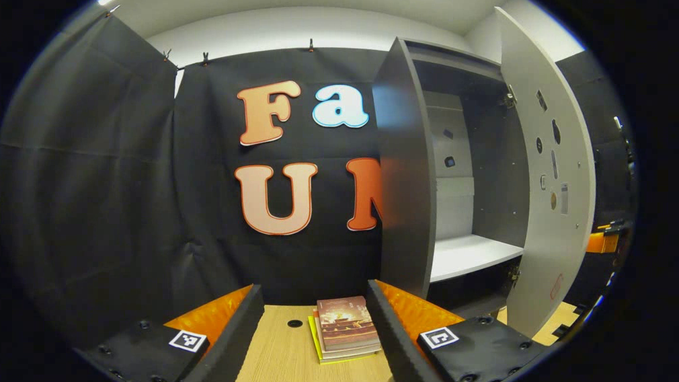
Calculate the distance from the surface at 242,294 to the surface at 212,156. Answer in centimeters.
Close to 84.4cm.
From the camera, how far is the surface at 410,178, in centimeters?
It's 48.5cm away.
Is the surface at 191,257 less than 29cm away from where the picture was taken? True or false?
false
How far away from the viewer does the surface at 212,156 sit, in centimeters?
It's about 78.1cm away.
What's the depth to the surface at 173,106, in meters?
Maybe 0.678m.
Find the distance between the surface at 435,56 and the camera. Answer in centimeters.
The depth is 40.9cm.
